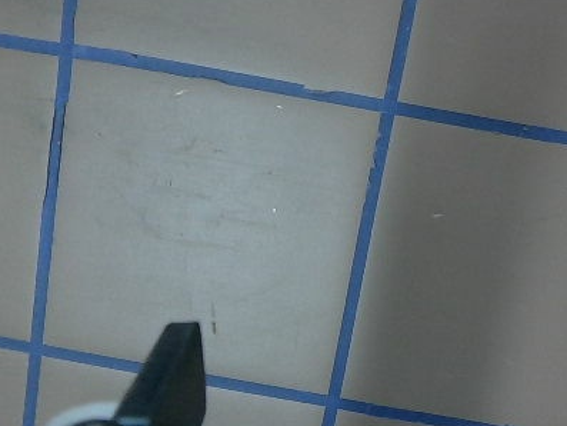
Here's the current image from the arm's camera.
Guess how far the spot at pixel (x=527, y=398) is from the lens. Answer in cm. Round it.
51 cm
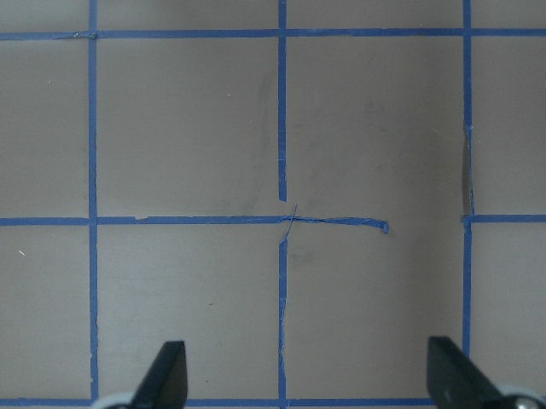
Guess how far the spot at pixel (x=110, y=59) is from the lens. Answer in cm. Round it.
51 cm
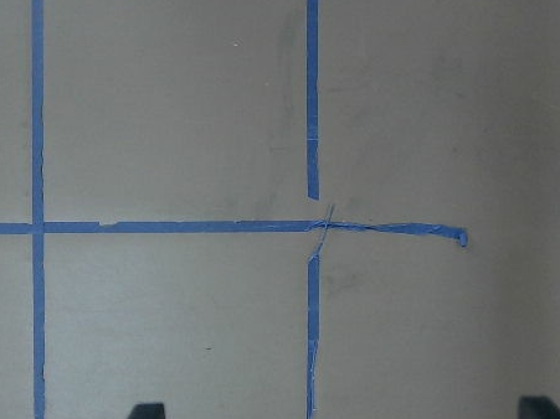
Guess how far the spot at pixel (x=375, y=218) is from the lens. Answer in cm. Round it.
51 cm
